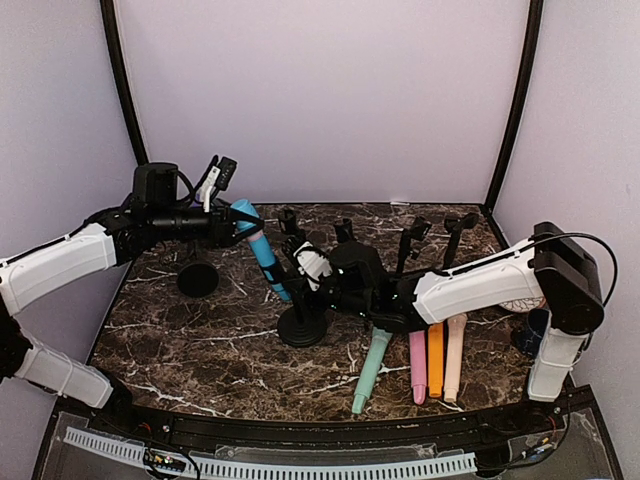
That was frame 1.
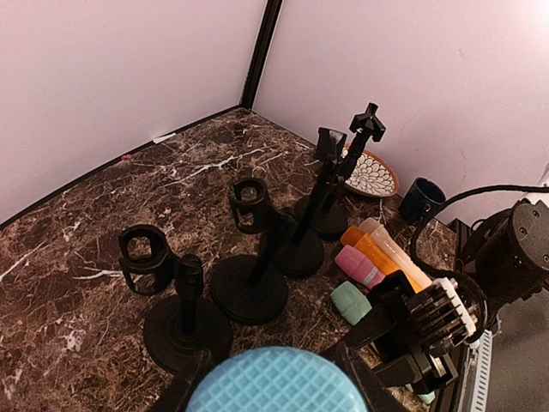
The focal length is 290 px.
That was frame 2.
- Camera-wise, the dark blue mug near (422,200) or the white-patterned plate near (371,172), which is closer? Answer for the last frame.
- The dark blue mug
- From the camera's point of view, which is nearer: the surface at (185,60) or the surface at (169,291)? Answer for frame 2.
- The surface at (169,291)
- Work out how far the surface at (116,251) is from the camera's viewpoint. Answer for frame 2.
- 397 millimetres
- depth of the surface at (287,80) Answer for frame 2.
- 808 millimetres
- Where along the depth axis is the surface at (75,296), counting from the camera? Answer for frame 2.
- 327 millimetres
